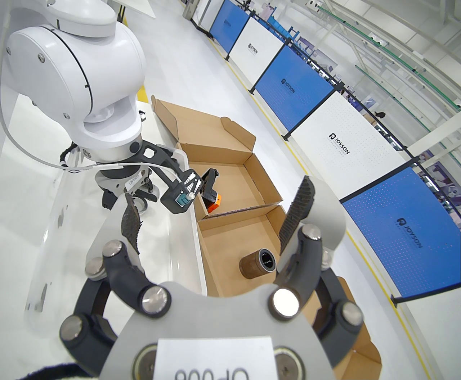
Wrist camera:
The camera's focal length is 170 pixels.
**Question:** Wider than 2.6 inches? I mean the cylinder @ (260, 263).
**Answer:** No.

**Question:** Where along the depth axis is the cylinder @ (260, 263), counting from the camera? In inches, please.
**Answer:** 14.2 inches.

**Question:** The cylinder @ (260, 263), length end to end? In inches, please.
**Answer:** 3.3 inches.

